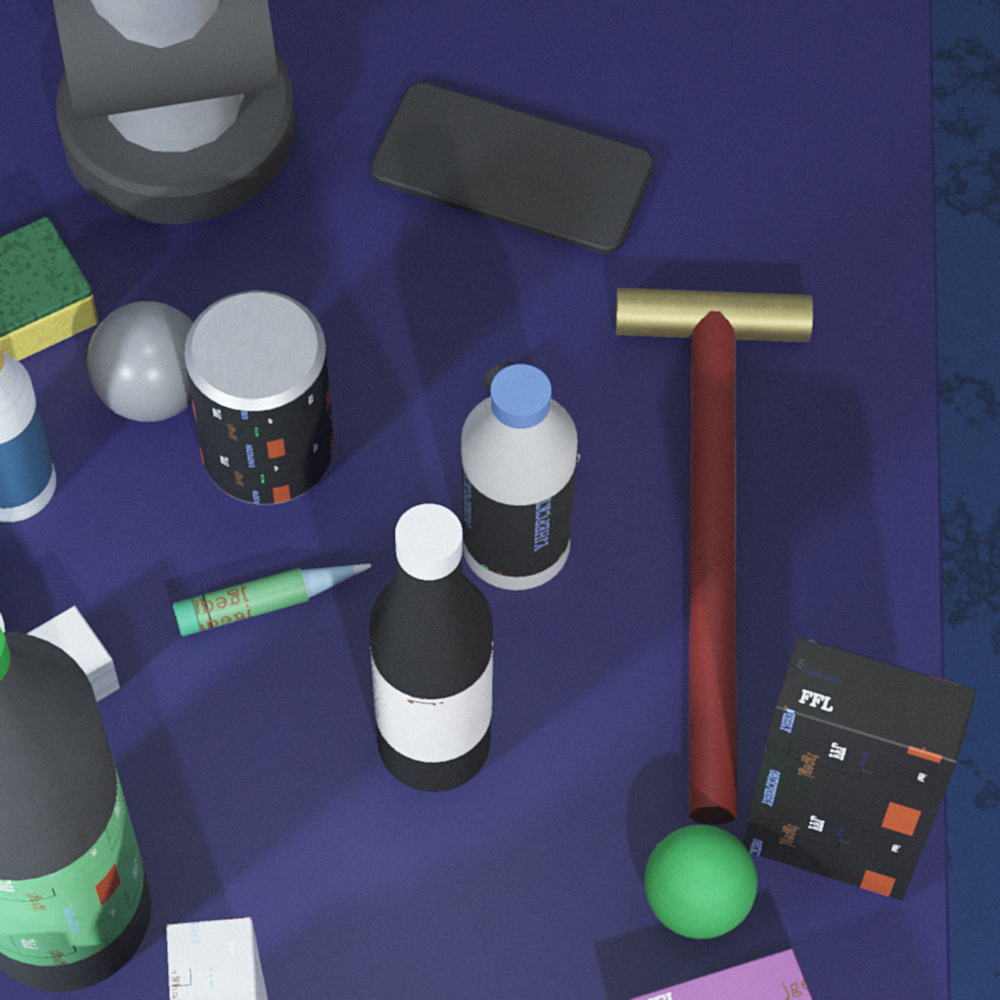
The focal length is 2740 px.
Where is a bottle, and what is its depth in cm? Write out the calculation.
Pixel: (432, 658)
Edge pixels: (371, 648), (492, 648)
Size in pixels = 492 − 371 = 121 px
Actual size ≈ 5.8 cm
Depth = focal length × actual size ÷ size in pixels = 2740 × 5.8 ÷ 121 = 131.3 cm
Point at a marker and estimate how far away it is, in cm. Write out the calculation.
Pixel: (258, 597)
Edge pixels: (177, 619), (370, 565)
Size in pixels = √((370 − 177)² + (619 − 565)²) = 200 px
Actual size ≈ 10.8 cm
Depth = focal length × actual size ÷ size in pixels = 2740 × 10.8 ÷ 200 = 148.0 cm
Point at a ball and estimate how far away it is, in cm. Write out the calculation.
Pixel: (141, 361)
Edge pixels: (138, 420), (140, 302)
Size in pixels = √((140 − 138)² + (420 − 302)²) = 118 px
Actual size ≈ 6.5 cm
Depth = focal length × actual size ÷ size in pixels = 2740 × 6.5 ÷ 118 = 150.9 cm
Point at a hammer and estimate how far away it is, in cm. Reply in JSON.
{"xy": [713, 505], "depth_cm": 148.7}
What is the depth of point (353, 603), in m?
1.485
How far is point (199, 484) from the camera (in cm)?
151.9
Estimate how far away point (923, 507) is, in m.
1.517
